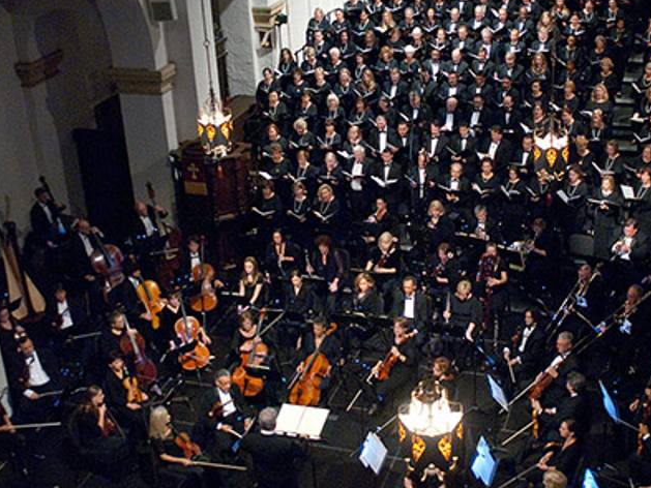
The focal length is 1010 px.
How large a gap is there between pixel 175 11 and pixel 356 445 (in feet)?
21.7

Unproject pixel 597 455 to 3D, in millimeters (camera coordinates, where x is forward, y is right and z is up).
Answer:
(9708, 2623, -2038)

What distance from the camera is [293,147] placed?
47.3ft

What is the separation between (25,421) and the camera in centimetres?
1053

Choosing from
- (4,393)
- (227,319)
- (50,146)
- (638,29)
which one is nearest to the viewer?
(4,393)

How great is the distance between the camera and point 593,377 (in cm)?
1080

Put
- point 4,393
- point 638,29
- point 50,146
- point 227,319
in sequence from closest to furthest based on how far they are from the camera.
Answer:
point 4,393 < point 227,319 < point 50,146 < point 638,29

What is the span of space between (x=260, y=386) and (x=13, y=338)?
281 cm

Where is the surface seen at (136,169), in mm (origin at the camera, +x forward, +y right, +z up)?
(14445, -2700, 1072)

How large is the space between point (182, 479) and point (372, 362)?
257cm

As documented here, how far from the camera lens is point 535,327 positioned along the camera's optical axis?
10993 millimetres

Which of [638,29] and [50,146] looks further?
[638,29]

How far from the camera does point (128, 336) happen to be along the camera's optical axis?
10.6 m

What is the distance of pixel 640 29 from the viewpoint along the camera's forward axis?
707 inches

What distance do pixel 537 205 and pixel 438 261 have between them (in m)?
1.63

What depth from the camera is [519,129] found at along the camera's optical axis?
14.1m

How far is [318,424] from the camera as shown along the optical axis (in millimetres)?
8201

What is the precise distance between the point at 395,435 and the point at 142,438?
2.51 metres

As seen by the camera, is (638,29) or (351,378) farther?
(638,29)

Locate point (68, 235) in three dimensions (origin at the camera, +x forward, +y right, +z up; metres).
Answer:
(13.08, -3.30, 0.12)

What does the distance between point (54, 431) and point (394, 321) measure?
379 cm

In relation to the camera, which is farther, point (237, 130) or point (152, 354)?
point (237, 130)

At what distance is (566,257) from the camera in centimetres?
1220
